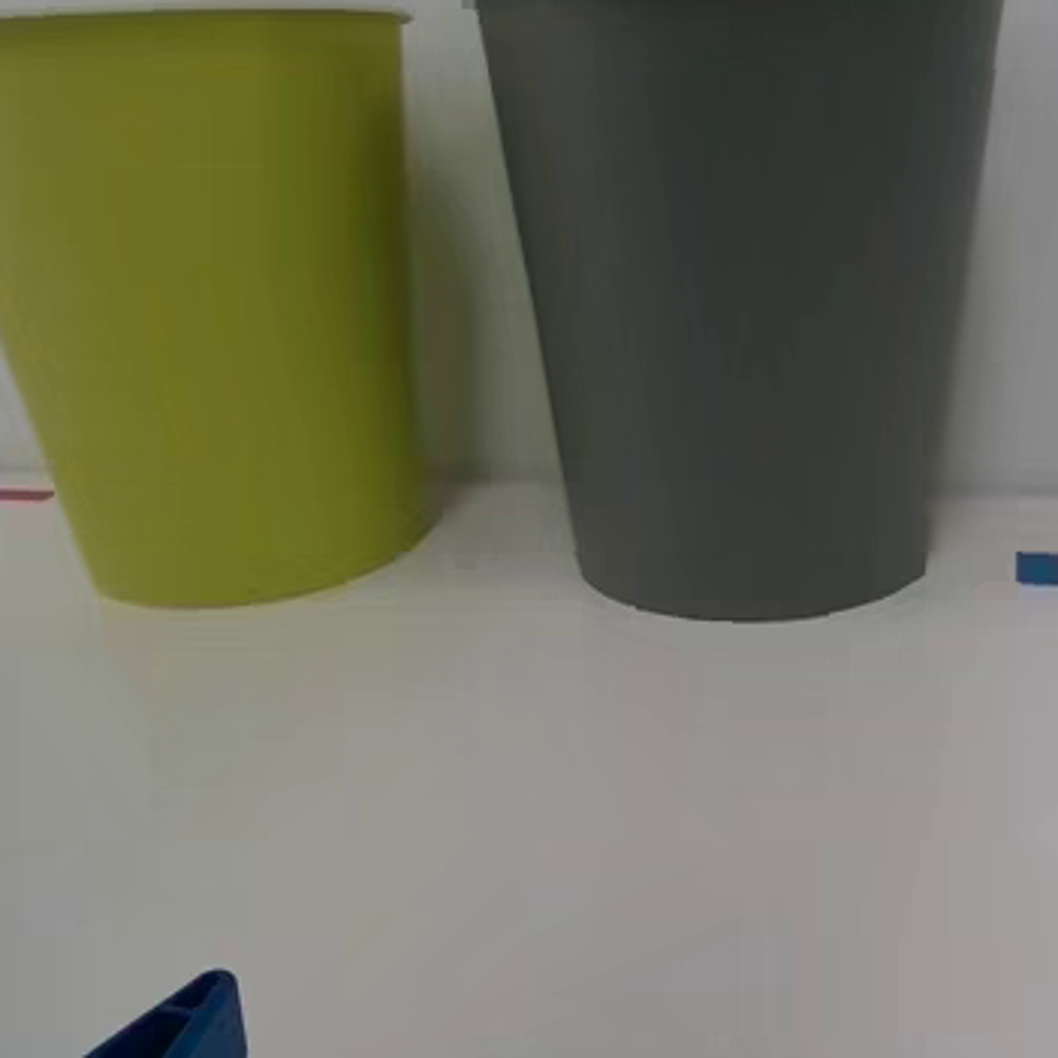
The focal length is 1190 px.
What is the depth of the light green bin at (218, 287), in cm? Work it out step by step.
Physical size ≈ 22.7 cm
Edge pixels: (175, 11), (207, 607)
Apparent size = sqrt((207 - 175)^2 + (607 - 11)^2) = 597 px
Distance = focal length * physical size / apparent size = 1190 * 22.7 / 597 = 45.2 cm
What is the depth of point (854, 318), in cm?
41.3
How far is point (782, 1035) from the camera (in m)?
0.263
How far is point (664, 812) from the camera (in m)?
0.345
